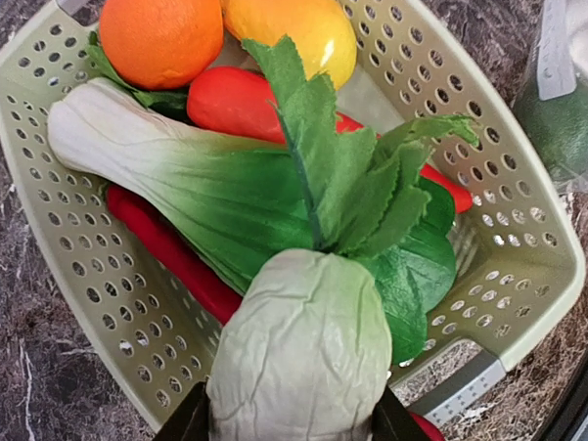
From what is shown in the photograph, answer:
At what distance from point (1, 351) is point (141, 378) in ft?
0.72

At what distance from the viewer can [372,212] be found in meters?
0.10

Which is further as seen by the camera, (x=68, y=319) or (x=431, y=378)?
(x=68, y=319)

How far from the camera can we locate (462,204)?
6.99 inches

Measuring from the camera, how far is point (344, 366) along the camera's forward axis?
0.07 meters

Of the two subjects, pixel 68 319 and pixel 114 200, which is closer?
pixel 114 200

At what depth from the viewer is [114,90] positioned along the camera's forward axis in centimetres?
15.7

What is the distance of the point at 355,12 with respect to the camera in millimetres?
165

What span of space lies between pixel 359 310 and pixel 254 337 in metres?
0.03

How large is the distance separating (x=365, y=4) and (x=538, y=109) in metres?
0.12

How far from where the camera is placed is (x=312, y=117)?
0.337 ft

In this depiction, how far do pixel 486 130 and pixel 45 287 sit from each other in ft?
1.01

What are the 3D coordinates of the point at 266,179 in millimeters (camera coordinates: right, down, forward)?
(-11, -16, 134)

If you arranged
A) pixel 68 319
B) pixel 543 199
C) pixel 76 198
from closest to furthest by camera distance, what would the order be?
1. pixel 543 199
2. pixel 76 198
3. pixel 68 319

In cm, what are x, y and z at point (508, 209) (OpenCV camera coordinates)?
(11.0, -0.5, 14.9)

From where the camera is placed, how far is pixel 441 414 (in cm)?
11.8

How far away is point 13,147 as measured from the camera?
0.423 ft

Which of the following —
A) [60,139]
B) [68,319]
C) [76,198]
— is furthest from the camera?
[68,319]

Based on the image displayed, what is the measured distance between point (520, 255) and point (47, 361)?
0.35m

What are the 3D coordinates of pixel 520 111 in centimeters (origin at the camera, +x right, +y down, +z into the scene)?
(14.4, -6.8, 17.3)

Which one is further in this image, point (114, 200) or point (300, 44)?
point (114, 200)

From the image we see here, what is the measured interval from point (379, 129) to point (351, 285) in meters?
0.14

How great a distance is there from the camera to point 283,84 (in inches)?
4.03
